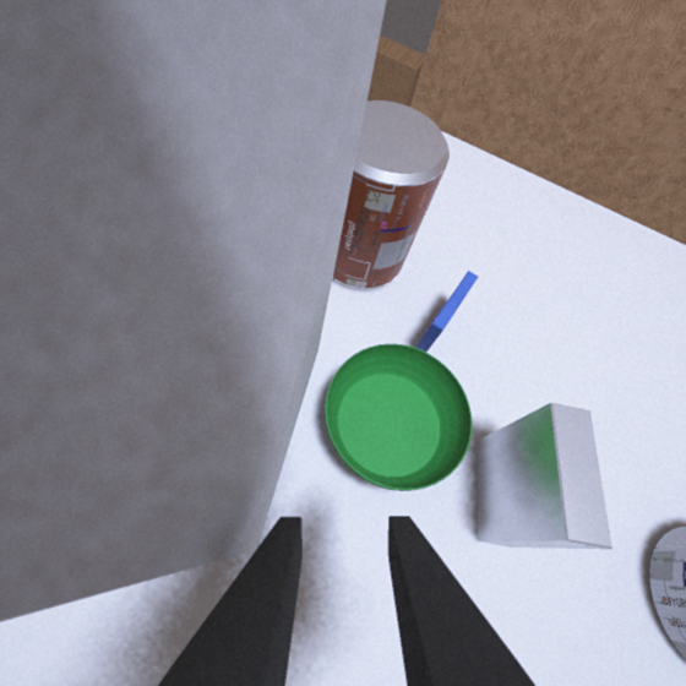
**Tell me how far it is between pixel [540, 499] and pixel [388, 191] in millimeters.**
179 mm

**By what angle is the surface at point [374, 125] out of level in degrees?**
0 degrees

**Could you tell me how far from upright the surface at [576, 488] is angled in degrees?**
90 degrees

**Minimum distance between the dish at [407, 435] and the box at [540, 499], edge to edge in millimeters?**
17 mm

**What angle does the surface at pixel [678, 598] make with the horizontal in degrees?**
90 degrees

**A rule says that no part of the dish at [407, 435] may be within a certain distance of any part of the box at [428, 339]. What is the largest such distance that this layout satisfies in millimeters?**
13 mm

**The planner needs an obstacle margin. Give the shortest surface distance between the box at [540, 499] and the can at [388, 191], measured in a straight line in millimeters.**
135 mm

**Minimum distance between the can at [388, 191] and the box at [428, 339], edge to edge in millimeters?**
45 mm

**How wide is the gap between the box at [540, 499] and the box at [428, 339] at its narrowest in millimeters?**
69 mm

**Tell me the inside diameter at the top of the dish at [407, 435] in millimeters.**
89 mm

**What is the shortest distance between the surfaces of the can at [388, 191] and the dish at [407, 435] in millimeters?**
63 mm

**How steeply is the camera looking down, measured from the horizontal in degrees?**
62 degrees

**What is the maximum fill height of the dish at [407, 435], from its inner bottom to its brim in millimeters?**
26 mm

